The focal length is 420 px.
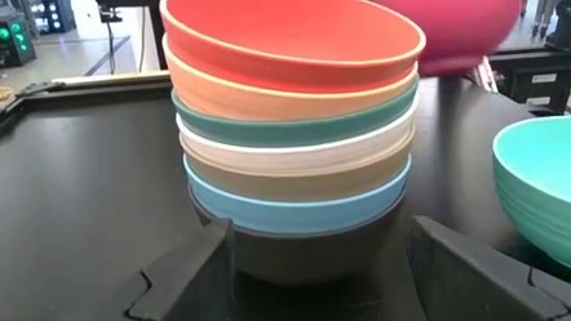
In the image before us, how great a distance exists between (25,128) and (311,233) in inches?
20.78

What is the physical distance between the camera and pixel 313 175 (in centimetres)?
20.6

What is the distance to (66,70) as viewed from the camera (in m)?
3.559

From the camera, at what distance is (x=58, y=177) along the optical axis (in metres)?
0.451

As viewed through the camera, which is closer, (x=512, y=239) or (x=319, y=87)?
(x=319, y=87)

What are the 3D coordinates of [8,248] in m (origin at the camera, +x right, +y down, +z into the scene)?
(-0.231, 0.073, 0.344)

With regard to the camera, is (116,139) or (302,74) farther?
(116,139)

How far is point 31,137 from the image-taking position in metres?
0.552

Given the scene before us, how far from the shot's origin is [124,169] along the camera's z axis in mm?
459

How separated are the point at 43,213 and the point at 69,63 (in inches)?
152.24

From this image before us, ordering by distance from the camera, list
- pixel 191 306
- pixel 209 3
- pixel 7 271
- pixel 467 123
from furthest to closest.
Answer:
pixel 467 123 → pixel 7 271 → pixel 209 3 → pixel 191 306

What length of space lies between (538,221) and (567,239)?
0.019 m

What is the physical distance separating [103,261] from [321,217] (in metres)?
0.199

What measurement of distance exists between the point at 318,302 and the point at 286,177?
4.56 inches

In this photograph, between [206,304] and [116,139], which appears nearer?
[206,304]

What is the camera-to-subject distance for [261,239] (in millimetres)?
227

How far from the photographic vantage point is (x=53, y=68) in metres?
3.631

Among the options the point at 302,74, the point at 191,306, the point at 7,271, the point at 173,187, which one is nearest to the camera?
the point at 191,306

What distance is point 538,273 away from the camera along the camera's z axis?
73mm

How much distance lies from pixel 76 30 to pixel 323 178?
574.0 centimetres

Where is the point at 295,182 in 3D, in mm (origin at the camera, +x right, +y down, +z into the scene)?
(5, 11, 207)

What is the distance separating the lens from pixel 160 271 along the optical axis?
74mm

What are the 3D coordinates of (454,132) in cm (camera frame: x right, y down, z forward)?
(20.2, -3.4, 50.1)
